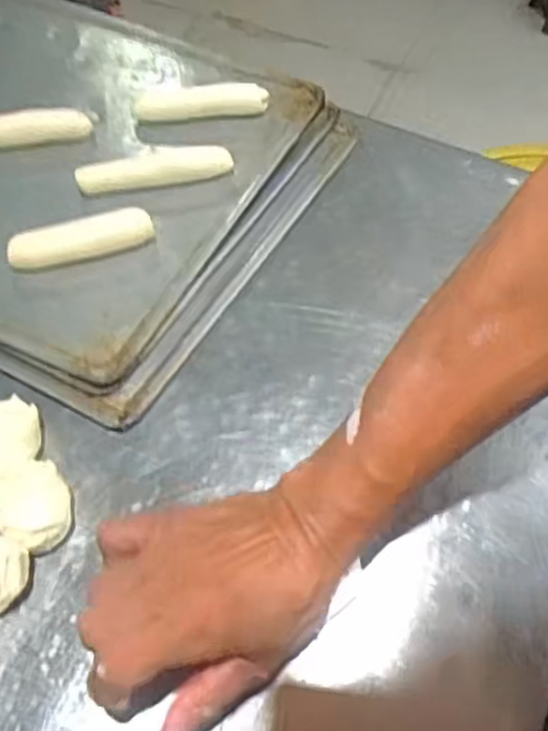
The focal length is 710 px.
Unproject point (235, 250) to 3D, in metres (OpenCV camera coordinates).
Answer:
(-0.027, -0.082, 0.523)

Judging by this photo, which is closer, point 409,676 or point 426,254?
point 409,676

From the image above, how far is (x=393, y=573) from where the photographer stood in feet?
1.293

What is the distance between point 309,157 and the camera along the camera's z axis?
588 millimetres

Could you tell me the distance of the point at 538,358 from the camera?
30.0 cm

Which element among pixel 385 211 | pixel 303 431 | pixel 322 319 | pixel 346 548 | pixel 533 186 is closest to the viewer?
pixel 533 186

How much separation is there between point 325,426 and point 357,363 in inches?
2.11

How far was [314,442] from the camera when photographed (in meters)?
0.445

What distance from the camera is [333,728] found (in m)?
0.355

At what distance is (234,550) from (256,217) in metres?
0.279

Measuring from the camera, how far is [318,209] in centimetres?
55.7

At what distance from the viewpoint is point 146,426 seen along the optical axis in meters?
0.453

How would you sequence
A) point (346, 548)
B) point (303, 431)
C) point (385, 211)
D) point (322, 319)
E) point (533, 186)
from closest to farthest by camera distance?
1. point (533, 186)
2. point (346, 548)
3. point (303, 431)
4. point (322, 319)
5. point (385, 211)

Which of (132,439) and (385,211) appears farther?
(385,211)

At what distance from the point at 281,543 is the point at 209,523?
39mm

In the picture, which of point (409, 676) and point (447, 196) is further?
point (447, 196)

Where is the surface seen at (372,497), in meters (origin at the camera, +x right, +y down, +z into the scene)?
(0.047, 0.063, 0.337)

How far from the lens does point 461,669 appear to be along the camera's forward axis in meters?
0.361

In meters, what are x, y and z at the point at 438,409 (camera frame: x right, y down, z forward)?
(0.075, 0.020, 0.321)

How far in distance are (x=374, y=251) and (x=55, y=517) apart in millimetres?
290

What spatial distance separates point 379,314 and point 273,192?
135 millimetres

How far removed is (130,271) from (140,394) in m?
0.097

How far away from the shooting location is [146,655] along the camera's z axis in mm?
313
